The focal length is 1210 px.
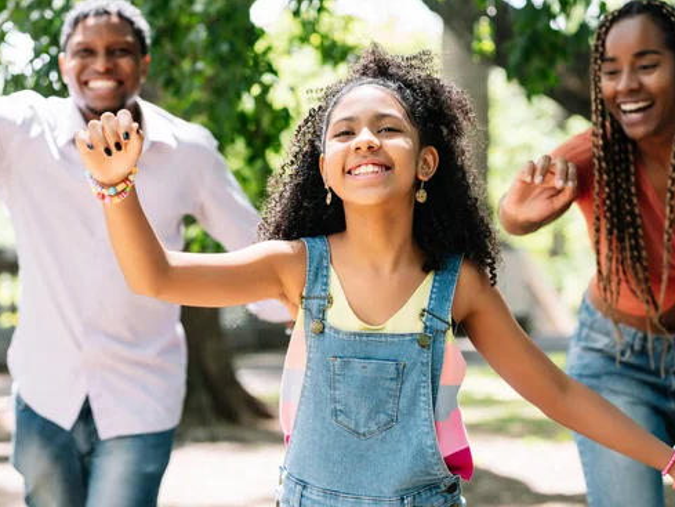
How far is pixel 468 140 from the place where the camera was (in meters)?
3.19

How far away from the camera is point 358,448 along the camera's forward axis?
9.00 ft

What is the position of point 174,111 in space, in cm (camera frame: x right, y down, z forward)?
(-100, -87, 743)

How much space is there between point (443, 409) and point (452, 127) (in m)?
0.76

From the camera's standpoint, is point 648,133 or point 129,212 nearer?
point 129,212

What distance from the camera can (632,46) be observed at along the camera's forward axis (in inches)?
145

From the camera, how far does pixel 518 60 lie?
6.66 m

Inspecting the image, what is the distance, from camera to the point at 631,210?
12.0ft

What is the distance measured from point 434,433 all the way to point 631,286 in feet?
3.82

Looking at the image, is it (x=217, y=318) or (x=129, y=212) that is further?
(x=217, y=318)

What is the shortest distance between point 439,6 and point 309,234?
6.68 metres

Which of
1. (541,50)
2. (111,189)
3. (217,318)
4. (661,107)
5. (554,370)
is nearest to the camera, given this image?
(111,189)

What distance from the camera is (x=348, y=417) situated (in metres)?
2.76

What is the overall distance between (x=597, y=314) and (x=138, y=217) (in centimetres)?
175

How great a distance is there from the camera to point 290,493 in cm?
277

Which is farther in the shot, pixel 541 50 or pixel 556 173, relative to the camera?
pixel 541 50

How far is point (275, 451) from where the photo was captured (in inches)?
337

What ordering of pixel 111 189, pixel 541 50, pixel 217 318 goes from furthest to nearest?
pixel 217 318, pixel 541 50, pixel 111 189

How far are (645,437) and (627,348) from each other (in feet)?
2.41

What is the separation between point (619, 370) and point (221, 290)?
1.49m

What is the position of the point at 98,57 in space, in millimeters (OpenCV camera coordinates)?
(-749, -615, 3788)

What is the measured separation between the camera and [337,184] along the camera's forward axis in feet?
9.34

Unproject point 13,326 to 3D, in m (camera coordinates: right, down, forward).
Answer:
(-3.76, 0.85, 13.98)
